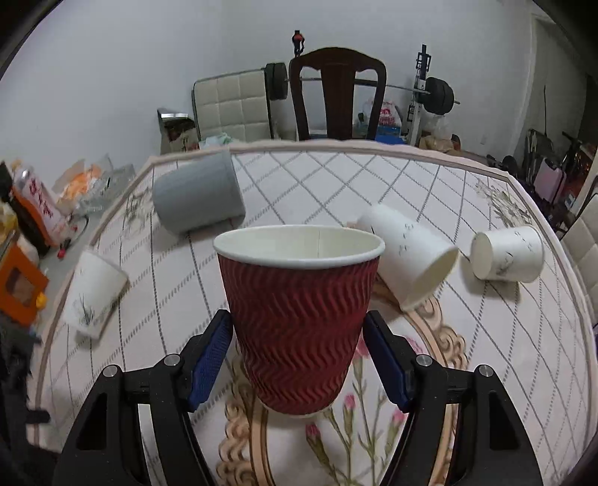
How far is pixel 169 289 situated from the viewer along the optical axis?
0.218 meters

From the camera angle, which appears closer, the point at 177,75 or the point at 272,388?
the point at 272,388

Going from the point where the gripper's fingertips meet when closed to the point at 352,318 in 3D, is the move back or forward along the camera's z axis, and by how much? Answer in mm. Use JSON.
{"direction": "back", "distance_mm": 37}

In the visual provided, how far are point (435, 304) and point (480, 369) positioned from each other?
144 mm

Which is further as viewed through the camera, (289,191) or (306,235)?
(289,191)

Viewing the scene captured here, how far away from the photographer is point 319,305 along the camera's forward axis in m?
0.083

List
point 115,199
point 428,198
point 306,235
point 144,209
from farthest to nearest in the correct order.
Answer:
point 115,199 → point 144,209 → point 428,198 → point 306,235

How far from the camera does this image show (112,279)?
18.7 centimetres

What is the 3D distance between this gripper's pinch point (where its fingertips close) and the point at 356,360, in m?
0.079

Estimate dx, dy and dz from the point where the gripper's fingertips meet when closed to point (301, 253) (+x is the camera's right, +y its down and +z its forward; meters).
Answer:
(0.002, -0.037, 0.028)

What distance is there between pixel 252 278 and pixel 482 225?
34.0cm

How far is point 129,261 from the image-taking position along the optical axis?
247mm

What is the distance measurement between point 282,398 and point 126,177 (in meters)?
0.532

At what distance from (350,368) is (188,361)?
135 millimetres

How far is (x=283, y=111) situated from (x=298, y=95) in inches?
44.62

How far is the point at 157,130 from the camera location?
0.729 meters

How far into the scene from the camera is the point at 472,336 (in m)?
0.166

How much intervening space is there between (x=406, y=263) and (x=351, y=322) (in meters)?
0.093

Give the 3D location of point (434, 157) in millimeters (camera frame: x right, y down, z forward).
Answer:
(275, -193, 373)

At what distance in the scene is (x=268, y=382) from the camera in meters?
0.100

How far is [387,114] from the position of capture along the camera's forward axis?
1456mm

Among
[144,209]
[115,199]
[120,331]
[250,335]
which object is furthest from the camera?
[115,199]

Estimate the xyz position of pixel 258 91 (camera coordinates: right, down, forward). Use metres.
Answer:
(-0.189, -0.782, 0.895)

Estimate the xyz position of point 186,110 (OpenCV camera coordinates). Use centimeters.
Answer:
(-56.1, -72.8, 89.8)

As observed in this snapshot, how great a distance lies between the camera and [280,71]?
4.234 ft

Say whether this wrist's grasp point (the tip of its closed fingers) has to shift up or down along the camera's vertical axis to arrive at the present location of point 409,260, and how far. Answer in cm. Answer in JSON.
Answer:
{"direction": "up", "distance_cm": 3.2}

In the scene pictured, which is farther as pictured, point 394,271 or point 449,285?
point 449,285
